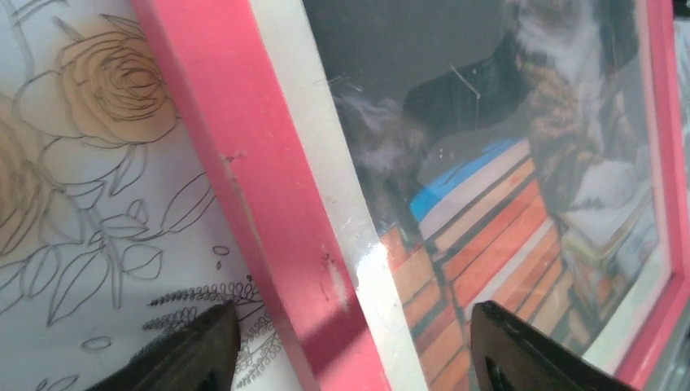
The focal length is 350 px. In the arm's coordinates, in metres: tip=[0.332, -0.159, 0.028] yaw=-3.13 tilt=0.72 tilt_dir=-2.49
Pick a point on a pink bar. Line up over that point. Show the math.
Pink bar: at (202, 32)
Where the gripper would land: (347, 318)
Offset right in the image ~ -0.036 m
Offset up in the image ~ 0.070 m
Image right, in the arm's axes = (cos(yaw), sin(yaw)) = (cos(-3.13), sin(-3.13)) = (-1.000, -0.012)
Image up, in the arm's axes = (-sin(yaw), cos(yaw)) = (0.012, -1.000)
Move = offset right * image right + offset up * image up = -0.036 * (-1.000, -0.012) + 0.070 * (0.012, -1.000) = (0.037, -0.070) m
New position = tip + move = (0.332, -0.159) + (0.037, -0.070) = (0.369, -0.229) m
Distance to move = sqrt(0.037**2 + (-0.070)**2) = 0.079 m
Lined up to begin with (within 0.02 m)? 0.079 >= 0.02, so no
